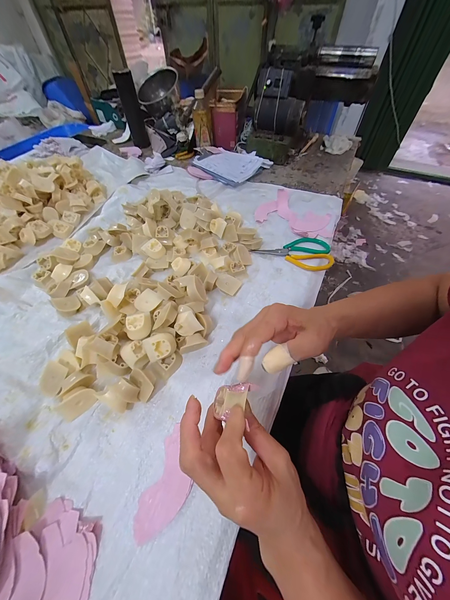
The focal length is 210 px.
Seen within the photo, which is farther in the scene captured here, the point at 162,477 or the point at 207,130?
the point at 207,130

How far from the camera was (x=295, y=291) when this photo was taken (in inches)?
17.73

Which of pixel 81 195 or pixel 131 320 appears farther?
pixel 81 195

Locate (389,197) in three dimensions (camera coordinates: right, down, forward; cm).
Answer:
(143.4, -89.2, 185.3)

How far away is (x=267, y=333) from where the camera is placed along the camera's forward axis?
22.2 centimetres

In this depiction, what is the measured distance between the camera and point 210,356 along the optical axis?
14.97 inches

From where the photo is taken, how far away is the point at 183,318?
1.153 ft

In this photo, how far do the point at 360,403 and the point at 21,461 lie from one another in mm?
444

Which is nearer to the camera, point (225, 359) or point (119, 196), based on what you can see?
point (225, 359)

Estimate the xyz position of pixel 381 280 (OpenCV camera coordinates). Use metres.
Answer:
(0.981, -0.120, 1.331)

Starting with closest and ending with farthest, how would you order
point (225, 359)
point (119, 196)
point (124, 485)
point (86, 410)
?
point (225, 359) → point (124, 485) → point (86, 410) → point (119, 196)

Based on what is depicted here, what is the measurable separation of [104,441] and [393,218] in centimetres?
223.3

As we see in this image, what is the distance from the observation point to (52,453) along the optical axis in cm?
29.6

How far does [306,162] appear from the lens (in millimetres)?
760

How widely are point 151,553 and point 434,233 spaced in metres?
2.243

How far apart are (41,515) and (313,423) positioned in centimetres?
40.8

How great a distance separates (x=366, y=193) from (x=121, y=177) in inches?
80.07

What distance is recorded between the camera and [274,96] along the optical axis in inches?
25.60

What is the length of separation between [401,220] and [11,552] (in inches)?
93.26

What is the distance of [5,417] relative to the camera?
0.311m

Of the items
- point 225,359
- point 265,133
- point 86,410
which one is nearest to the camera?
point 225,359

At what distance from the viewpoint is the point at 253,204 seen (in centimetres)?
63.0

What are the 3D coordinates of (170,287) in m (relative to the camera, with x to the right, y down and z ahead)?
(-0.110, -0.024, 0.425)
